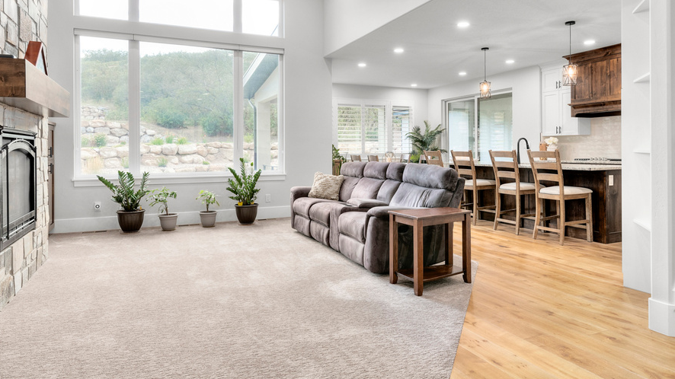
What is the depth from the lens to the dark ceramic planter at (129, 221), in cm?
538.7
